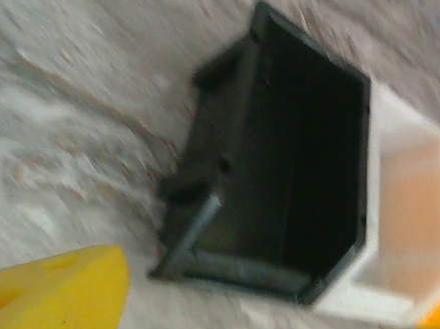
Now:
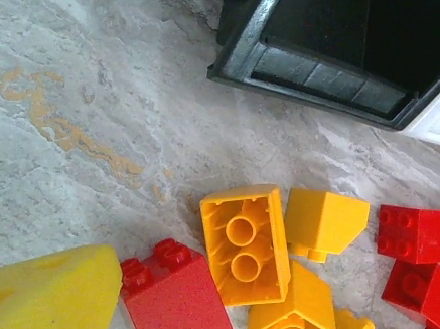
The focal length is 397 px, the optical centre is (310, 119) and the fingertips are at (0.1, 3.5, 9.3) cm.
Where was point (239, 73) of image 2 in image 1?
[172, 273]
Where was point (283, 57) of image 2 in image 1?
[209, 261]
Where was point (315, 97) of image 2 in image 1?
[236, 286]
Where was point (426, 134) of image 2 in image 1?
[334, 308]
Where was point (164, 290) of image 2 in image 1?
out of view
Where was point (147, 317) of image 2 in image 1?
out of view
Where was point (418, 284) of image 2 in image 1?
out of view
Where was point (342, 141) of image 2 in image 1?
[263, 318]
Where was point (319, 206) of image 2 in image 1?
out of view
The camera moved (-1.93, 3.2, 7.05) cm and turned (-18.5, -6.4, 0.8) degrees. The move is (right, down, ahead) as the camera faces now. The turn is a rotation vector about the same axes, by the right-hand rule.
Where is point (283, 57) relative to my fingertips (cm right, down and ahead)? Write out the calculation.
In image 1: (209, 261)
Lens distortion: small
Corrected for the turn = (209, 261) rotated by (18.5, 6.4, -0.8) degrees = (261, 127)
Disparity in y = 127 - 57 = 70 px
Pixels from centre = 127 - 119 = 8 px
Depth = (focal length × move down - pixels from centre × move ahead) / disparity = (397 × 3.2 - 8 × 7.05) / 70 = (1270.4 - 56.4) / 70 = 1214 / 70 = 17.3 cm
Right of the camera = (x - centre x) × depth / focal length = (283 - 310) × 17.3 / 397 = -1.2 cm
Down from the camera = (y - centre y) × depth / focal length = (57 - 119) × 17.3 / 397 = -2.7 cm
From the fingertips = (right, down, depth) - fingertips = (-1.2, -2.7, 17.3) - (0.1, 3.5, 9.3) = (-1.3, -6.2, 8.0) cm
Would closing now pinch that exact spot? no
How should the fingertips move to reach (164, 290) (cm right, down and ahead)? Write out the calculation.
In image 1: out of view, so can't triangulate
Depth ≈ 14.8 cm
Right of the camera = (x - centre x) × depth / focal length = (164 - 310) × 14.8 / 397 = -5.4 cm
Down from the camera = (y - centre y) × depth / focal length = (290 - 119) × 14.8 / 397 = 6.4 cm
From the fingertips = (right, down, depth) - fingertips = (-5.4, 6.4, 14.8) - (0.1, 3.5, 9.3) = (-5.5, 2.9, 5.5) cm
Would closing now pinch that exact spot? no
